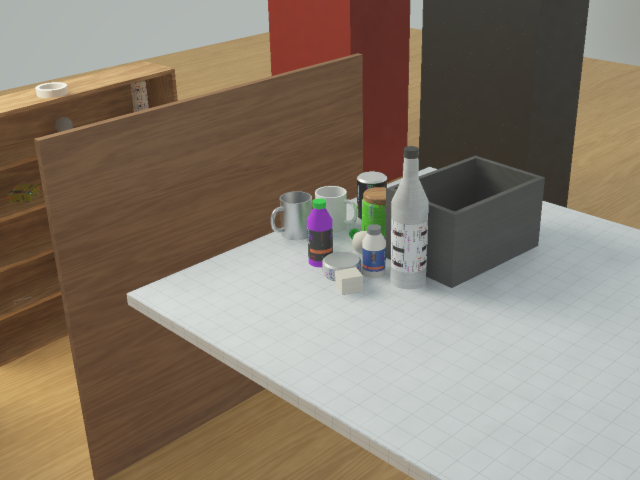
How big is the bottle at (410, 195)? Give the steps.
Real size ~ 30.6 cm
Endpoints: (407, 288), (412, 146)
Apparent size = sqrt((412 - 407)**2 + (288 - 146)**2) = 142 px
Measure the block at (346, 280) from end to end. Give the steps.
Real size ~ 5.9 cm
Endpoints: (335, 283), (362, 278)
Apparent size = sqrt((362 - 335)**2 + (283 - 278)**2) = 27 px
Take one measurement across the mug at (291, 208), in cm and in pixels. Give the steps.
Real size ~ 11.8 cm
Endpoints: (287, 238), (294, 191)
Apparent size = sqrt((294 - 287)**2 + (238 - 191)**2) = 48 px
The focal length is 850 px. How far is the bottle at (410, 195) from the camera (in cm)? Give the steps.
Distance from the camera = focal length * real size / apparent size = 850 * 30.6 / 142 = 183.2 cm
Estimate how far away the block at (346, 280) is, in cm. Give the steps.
Distance from the camera = focal length * real size / apparent size = 850 * 5.9 / 27 = 185.7 cm
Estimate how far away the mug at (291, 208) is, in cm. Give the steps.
Distance from the camera = focal length * real size / apparent size = 850 * 11.8 / 48 = 209.0 cm
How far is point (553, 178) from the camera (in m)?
3.367
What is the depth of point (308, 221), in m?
1.878
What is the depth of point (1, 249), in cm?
283.1
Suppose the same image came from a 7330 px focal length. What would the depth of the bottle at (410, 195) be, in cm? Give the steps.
Distance from the camera = focal length * real size / apparent size = 7330 * 30.6 / 142 = 1579.6 cm
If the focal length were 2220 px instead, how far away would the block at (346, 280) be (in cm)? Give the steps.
Distance from the camera = focal length * real size / apparent size = 2220 * 5.9 / 27 = 485.1 cm
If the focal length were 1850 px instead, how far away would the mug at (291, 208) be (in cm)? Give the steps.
Distance from the camera = focal length * real size / apparent size = 1850 * 11.8 / 48 = 454.8 cm
